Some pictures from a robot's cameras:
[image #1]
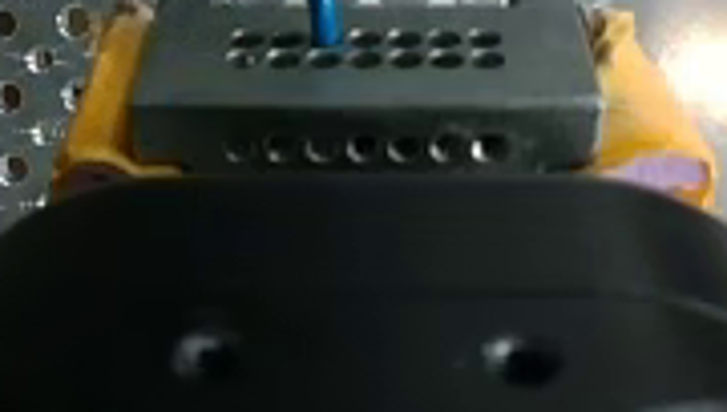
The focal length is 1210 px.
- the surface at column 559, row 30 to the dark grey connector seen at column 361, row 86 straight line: 0.02 meters
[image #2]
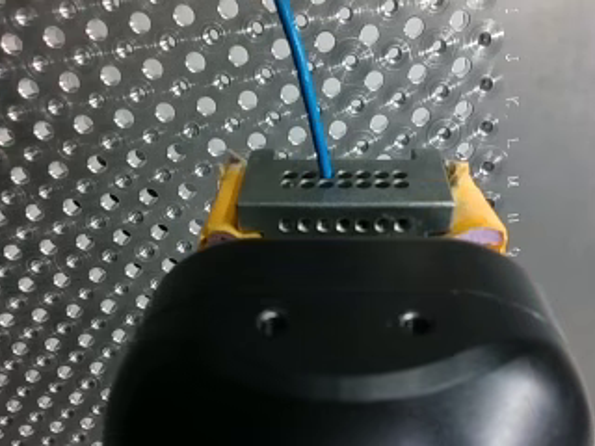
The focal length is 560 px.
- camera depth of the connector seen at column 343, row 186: 0.12 meters
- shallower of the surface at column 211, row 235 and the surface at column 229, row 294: the surface at column 229, row 294
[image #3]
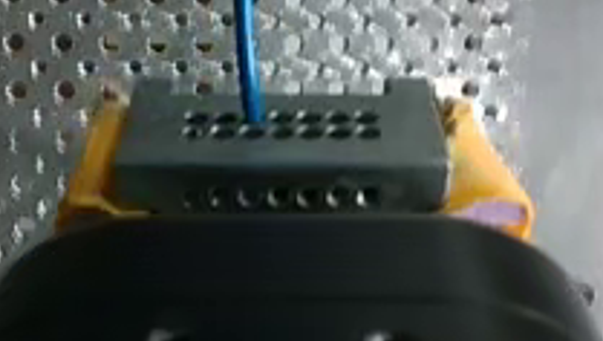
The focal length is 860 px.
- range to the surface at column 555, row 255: 0.41 meters
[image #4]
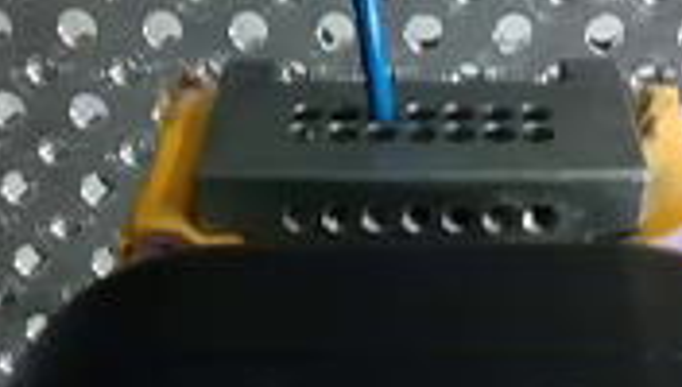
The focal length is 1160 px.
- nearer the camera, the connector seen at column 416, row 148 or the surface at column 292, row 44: the connector seen at column 416, row 148
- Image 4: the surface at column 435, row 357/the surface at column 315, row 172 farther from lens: the surface at column 315, row 172
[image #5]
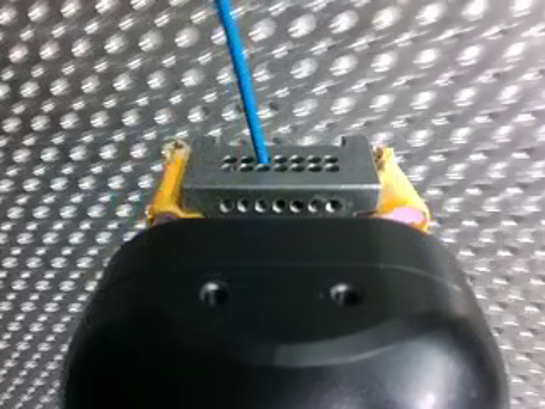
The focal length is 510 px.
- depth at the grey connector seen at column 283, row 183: 0.11 meters
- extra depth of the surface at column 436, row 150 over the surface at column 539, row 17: 0.04 meters
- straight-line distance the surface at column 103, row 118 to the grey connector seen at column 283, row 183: 0.22 meters
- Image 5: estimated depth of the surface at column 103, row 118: 0.30 meters
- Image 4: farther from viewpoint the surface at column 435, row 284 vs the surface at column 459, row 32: the surface at column 459, row 32
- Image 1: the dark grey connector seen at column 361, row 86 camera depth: 0.11 meters
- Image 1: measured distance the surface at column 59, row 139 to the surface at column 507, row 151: 0.24 meters
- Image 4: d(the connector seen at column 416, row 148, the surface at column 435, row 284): 0.03 meters
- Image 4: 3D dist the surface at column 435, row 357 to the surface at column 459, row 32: 0.19 meters
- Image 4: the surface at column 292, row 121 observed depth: 0.12 meters
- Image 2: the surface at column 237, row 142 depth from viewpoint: 0.28 meters
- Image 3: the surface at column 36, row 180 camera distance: 0.37 meters
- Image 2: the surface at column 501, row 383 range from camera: 0.06 meters
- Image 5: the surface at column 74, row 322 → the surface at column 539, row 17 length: 0.36 meters
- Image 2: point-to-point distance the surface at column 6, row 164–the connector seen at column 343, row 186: 0.23 meters
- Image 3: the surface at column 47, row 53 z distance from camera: 0.37 meters
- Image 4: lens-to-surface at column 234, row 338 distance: 0.08 meters
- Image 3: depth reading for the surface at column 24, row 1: 0.36 meters
